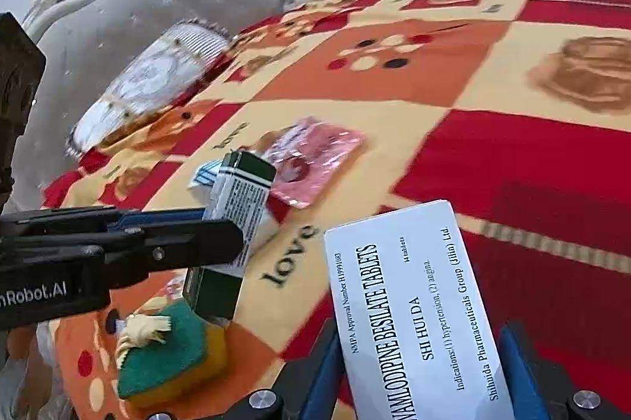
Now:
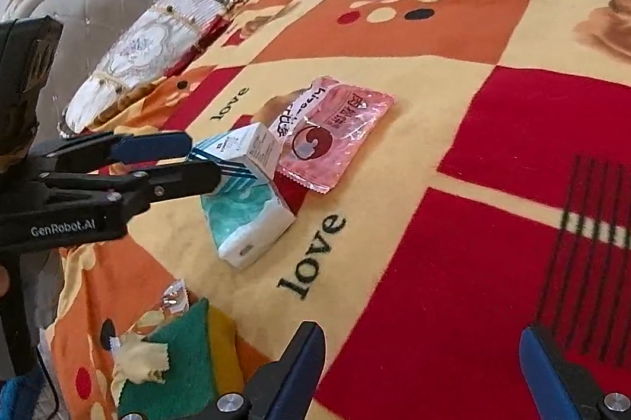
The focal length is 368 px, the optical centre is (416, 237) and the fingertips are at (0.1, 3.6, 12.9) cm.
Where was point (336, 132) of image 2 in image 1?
[316, 161]
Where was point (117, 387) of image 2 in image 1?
[120, 355]
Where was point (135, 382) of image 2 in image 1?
[138, 347]
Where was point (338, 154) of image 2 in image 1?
[316, 179]
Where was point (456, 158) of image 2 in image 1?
[407, 183]
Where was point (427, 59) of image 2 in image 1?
[395, 103]
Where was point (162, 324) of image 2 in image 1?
[164, 307]
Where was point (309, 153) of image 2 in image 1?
[293, 177]
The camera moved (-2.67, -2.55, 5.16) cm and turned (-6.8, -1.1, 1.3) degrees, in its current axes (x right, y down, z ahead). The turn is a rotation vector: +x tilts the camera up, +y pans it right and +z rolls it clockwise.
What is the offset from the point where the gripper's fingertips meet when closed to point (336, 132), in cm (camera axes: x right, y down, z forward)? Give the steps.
In image 1: (316, 161)
Lens distortion: too large to triangulate
Depth by eye ≈ 23.8 cm
Right of the camera ≈ -5.4 cm
Down from the camera ≈ -7.1 cm
From the fingertips = (right, down, depth) - fingertips = (-5.4, -7.1, 23.8) - (0.1, 3.6, 12.9) = (-5.5, -10.7, 10.9) cm
Between the fingers? no
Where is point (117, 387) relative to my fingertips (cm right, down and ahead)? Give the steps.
In image 1: (120, 355)
Lens distortion: too large to triangulate
Depth by eye ≈ 15.9 cm
Right of the camera ≈ -18.9 cm
Down from the camera ≈ 9.5 cm
From the fingertips = (right, down, depth) - fingertips = (-18.9, 9.5, 15.9) - (0.1, 3.6, 12.9) = (-19.0, 5.9, 3.0) cm
Between the fingers? no
